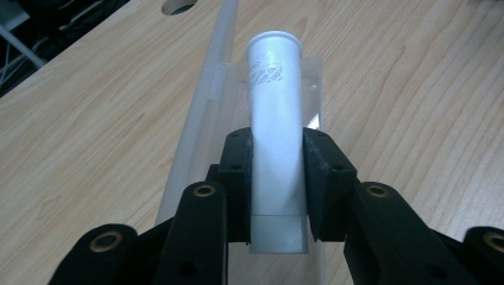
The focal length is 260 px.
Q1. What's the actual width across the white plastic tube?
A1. 1.9 cm.

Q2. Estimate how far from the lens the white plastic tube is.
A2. 10.1 cm.

